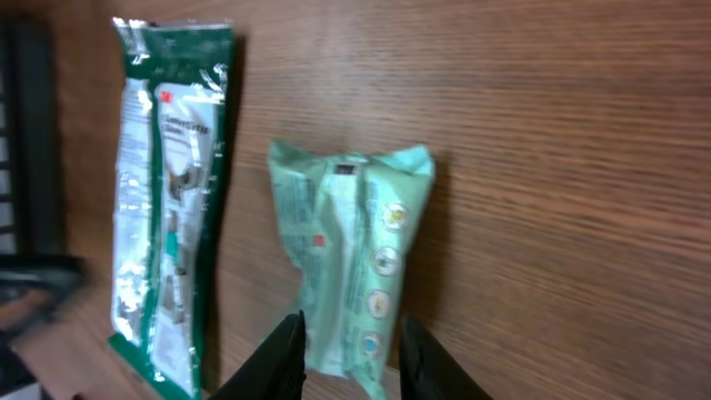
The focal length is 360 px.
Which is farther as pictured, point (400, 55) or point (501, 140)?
point (400, 55)

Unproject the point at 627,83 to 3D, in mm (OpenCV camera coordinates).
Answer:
(96, -40, 124)

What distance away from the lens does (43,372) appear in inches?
21.71

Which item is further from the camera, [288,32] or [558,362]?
[288,32]

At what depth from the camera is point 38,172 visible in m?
0.41

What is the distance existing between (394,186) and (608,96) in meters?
0.08

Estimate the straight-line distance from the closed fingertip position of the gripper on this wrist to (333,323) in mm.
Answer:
79

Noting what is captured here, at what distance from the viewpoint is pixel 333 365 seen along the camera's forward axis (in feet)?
0.57

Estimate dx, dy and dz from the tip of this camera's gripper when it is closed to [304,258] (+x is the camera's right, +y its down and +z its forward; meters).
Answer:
(-0.022, -0.006, 0.079)

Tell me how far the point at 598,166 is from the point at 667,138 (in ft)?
0.07

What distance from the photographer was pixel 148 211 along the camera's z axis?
293mm

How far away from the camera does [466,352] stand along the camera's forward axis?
16.6cm

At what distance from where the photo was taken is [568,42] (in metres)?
0.13

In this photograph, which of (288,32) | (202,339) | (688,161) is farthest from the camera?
(202,339)

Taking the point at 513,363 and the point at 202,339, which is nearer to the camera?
the point at 513,363

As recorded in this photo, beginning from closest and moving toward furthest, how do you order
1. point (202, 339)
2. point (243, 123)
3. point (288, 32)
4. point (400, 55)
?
point (400, 55)
point (288, 32)
point (243, 123)
point (202, 339)

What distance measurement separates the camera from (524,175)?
145 mm

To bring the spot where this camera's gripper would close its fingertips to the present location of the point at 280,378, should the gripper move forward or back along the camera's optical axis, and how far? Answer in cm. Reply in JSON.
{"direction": "back", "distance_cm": 2.4}

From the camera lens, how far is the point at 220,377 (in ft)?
0.92

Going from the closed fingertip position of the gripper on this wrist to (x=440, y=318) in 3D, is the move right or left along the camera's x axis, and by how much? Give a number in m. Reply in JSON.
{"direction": "right", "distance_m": 0.043}

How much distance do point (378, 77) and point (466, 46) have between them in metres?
0.04

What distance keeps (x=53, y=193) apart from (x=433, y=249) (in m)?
0.47

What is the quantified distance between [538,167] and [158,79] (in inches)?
10.14

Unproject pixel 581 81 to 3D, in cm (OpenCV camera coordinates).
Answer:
(8.4, -4.3, 13.1)

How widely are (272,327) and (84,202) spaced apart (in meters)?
0.30

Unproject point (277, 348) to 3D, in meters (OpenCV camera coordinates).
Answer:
(-0.015, 0.030, 0.072)

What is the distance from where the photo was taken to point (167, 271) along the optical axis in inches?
11.14
